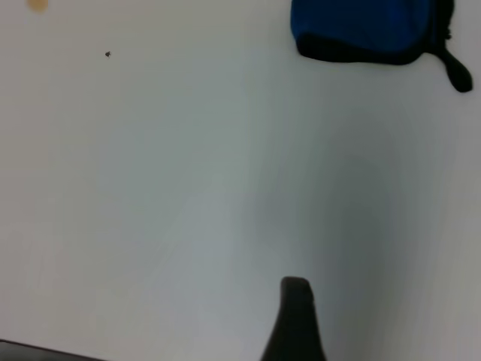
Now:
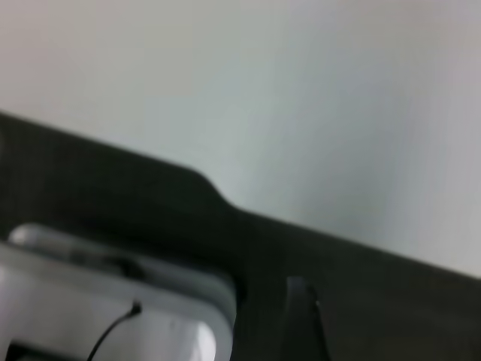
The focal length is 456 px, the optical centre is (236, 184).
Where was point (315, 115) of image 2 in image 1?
[282, 273]
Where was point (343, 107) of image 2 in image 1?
[315, 261]
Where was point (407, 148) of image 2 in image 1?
[401, 304]
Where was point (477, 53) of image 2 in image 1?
[472, 180]
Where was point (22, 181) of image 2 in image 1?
out of view
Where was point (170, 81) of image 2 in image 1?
[100, 250]
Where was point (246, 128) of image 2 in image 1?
[198, 297]
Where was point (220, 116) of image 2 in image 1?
[165, 287]
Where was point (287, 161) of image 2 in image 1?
[254, 333]
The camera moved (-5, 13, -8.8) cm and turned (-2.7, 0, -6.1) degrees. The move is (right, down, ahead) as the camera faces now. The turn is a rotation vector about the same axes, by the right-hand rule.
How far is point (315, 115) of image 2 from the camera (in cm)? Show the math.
In image 1: (282, 273)
Lens distortion: small
Without the rotation = (282, 273) rotated by (2.7, 0, 6.1) degrees = (273, 255)
Disparity in y = 255 - 115 = 140 px
Pixels from centre = 255 - 184 = 71 px
Depth = (focal length × move down - pixels from centre × move ahead) / disparity = (456 × 13 - 71 × (-8.8)) / 140 = (5928 - (-624.8)) / 140 = 6552.8 / 140 = 46.8 cm
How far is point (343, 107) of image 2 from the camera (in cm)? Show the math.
In image 1: (315, 261)
Lens distortion: small
Without the rotation = (315, 261) rotated by (2.7, 0, 6.1) degrees = (307, 247)
Disparity in y = 247 - 107 = 140 px
Pixels from centre = 247 - 184 = 63 px
Depth = (focal length × move down - pixels from centre × move ahead) / disparity = (456 × 13 - 63 × (-8.8)) / 140 = (5928 - (-554.4)) / 140 = 6482.4 / 140 = 46.3 cm
